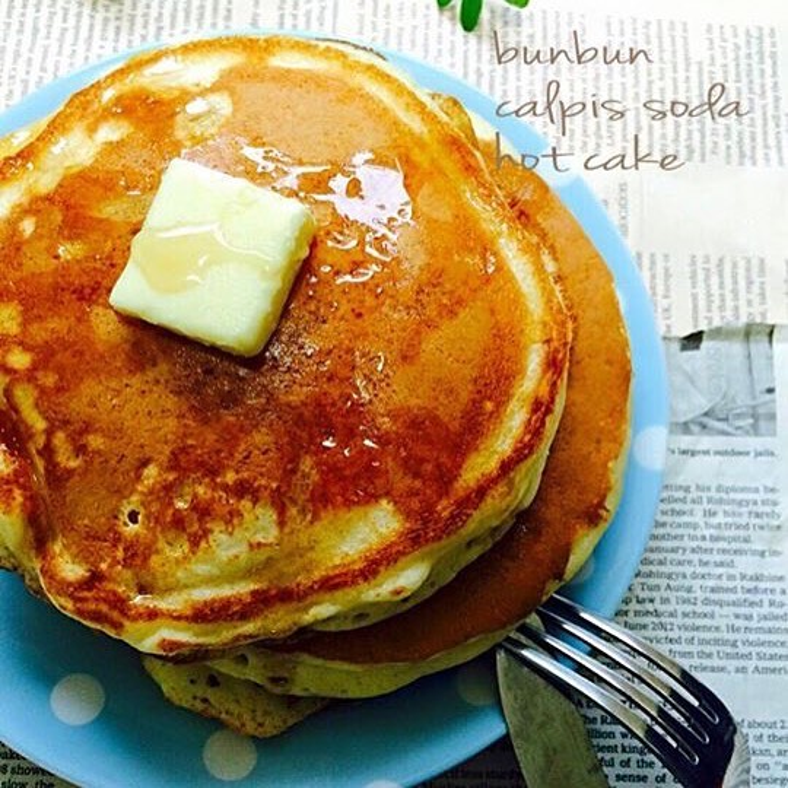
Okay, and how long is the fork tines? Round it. ~5 centimeters
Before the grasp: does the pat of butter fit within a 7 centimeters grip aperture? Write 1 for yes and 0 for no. 1
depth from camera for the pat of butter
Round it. ~35 centimeters
